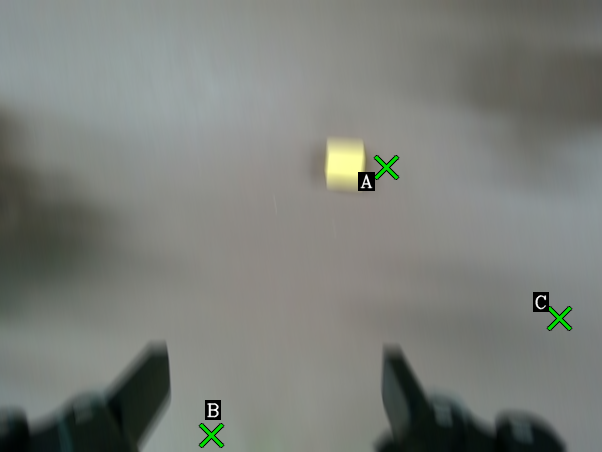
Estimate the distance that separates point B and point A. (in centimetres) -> 56cm.
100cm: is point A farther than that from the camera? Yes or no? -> No.
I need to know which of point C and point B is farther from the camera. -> Point B.
